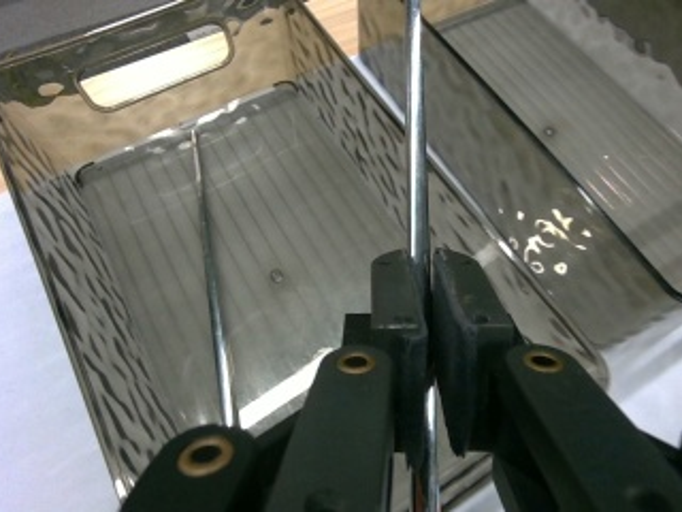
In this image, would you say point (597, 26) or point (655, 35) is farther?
point (597, 26)

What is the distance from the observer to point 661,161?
10.97 inches

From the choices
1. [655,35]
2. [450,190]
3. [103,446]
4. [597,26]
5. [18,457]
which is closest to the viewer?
[103,446]

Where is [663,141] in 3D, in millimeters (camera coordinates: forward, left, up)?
(285, -213, 76)

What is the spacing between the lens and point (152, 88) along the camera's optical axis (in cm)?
27.8

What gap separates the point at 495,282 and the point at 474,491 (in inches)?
3.27

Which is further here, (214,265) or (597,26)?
(597,26)

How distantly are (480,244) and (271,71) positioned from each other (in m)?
0.194

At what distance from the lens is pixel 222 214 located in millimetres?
274

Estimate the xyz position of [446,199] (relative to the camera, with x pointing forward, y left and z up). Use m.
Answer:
(0.194, -0.045, 0.024)

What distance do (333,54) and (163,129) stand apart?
132 millimetres

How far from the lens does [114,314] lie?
223 millimetres

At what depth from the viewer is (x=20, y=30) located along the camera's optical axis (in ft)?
4.518

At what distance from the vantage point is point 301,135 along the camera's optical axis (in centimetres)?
29.7

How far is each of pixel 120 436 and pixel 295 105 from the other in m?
0.223

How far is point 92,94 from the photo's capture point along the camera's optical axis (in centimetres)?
26.4

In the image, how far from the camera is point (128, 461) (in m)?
0.153
